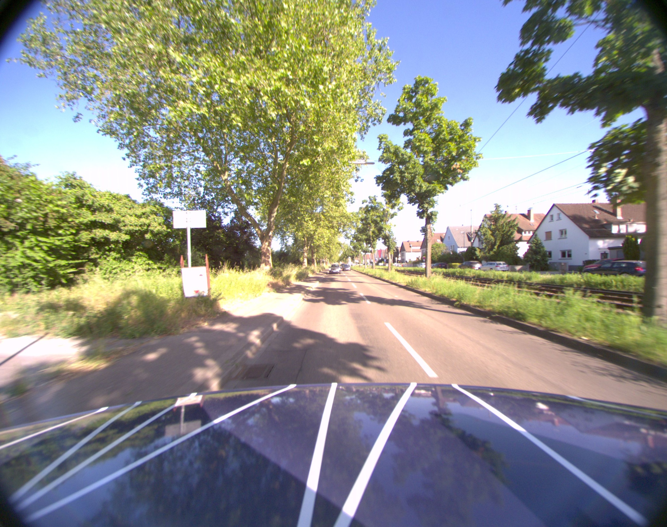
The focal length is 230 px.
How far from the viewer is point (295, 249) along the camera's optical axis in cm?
5113

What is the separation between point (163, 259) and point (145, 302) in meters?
9.59

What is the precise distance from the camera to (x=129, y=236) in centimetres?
1125

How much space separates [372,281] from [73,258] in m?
17.5

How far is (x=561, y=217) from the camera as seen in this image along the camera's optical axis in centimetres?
3219

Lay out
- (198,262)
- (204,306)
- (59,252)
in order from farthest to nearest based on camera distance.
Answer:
(198,262)
(59,252)
(204,306)

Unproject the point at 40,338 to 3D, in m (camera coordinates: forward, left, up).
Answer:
(4.49, 5.64, -1.39)

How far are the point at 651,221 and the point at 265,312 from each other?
29.4 ft

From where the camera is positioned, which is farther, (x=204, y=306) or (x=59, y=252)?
(x=59, y=252)

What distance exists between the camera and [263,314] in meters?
7.58

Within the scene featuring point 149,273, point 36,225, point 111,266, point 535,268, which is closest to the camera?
point 36,225

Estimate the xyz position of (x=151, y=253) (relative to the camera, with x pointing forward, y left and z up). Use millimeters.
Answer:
(13144, 10283, 709)

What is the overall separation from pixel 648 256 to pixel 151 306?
10.2 m

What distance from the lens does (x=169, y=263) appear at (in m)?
13.7

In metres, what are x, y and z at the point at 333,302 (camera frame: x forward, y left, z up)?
(10.03, 0.07, -1.57)

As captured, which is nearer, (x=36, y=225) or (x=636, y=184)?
(x=636, y=184)

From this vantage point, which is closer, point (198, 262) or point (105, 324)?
point (105, 324)

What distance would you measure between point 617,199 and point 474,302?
4226mm

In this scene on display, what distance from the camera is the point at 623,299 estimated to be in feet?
32.5

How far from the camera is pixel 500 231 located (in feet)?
124

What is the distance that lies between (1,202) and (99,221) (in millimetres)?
3581

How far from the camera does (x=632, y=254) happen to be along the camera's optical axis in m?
20.4

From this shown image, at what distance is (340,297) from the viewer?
11561mm
